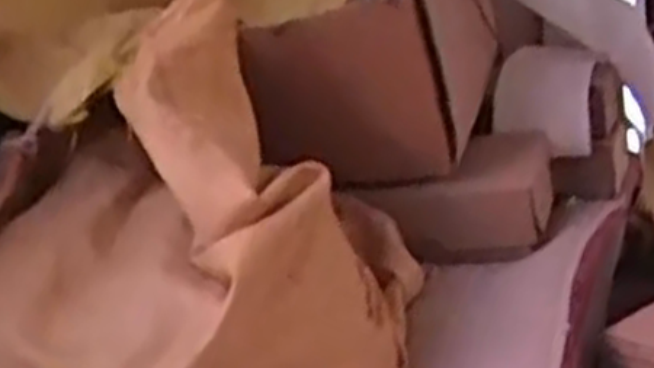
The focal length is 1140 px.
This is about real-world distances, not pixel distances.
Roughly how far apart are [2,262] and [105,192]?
79 mm

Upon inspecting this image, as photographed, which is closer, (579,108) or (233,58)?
(233,58)

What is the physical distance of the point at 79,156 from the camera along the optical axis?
0.783 metres

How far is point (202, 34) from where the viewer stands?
29.09 inches

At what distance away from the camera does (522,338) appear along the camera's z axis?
2.467 feet

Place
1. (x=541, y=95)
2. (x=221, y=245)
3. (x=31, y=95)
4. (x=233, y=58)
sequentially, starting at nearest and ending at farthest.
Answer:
(x=221, y=245) < (x=233, y=58) < (x=31, y=95) < (x=541, y=95)

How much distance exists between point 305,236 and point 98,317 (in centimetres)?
13.5

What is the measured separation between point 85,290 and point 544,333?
30.0 cm

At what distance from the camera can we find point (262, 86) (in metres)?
0.855

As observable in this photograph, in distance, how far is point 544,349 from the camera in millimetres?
737

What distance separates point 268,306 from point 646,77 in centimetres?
55.6

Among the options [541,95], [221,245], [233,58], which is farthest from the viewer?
[541,95]

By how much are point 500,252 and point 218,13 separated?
28.6cm

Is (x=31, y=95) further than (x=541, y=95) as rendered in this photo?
No

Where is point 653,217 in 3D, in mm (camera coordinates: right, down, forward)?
(314, 32, 1079)

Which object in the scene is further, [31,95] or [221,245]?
[31,95]

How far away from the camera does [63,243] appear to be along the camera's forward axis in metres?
0.741

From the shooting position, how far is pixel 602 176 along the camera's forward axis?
3.129 feet

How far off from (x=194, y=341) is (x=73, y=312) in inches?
3.16

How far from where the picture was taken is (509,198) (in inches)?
33.48

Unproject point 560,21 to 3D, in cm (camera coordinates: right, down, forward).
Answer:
(21.2, -14.8, 103.3)

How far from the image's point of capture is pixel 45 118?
76.5 centimetres

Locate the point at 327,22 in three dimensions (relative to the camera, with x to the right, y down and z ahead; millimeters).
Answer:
(1, -113, 807)
